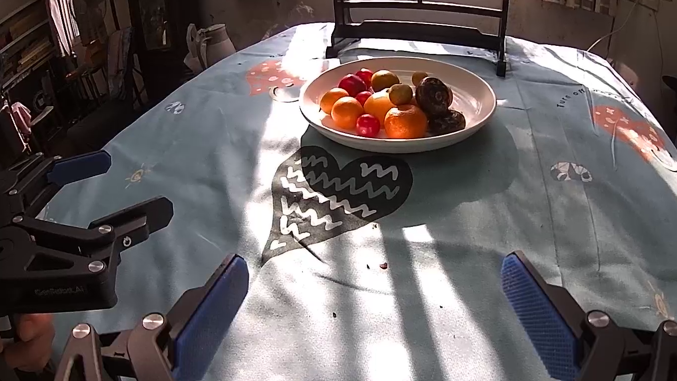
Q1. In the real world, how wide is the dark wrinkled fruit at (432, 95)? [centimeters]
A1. 4.5

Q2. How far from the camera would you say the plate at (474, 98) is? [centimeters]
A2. 40.8

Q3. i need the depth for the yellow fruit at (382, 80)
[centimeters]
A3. 41.3

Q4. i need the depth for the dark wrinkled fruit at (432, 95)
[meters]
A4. 0.328

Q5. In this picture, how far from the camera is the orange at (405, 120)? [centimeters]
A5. 31.6

